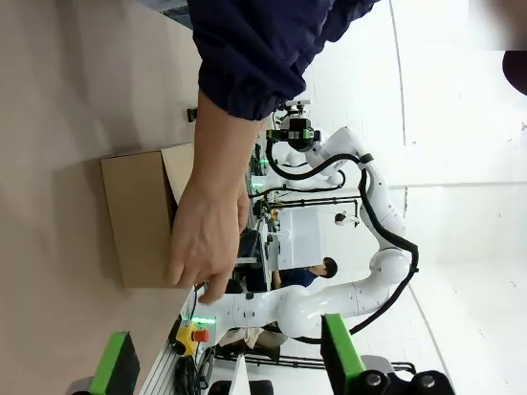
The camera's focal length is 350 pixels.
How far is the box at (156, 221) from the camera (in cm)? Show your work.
True span ≈ 17.7 cm
Edges: (146, 153), (167, 287)
Span in pixels = sqrt((167 - 146)^2 + (287 - 153)^2) = 136 px
Depth = focal length * true span / span in pixels = 350 * 17.7 / 136 = 45.6 cm
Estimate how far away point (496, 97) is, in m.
3.088
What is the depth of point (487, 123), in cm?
324.3
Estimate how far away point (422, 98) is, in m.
3.408
